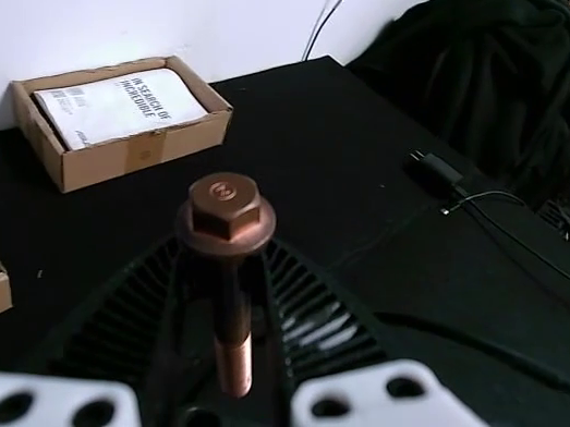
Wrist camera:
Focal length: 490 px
To push the black cloth near <480, 61> off the nearer of the photo's left and right edges, which side of it do I poke, left or right? left
If every pixel's x were replaced by width minus x, which side would the cardboard box near <74, 170> land on, right or left? right
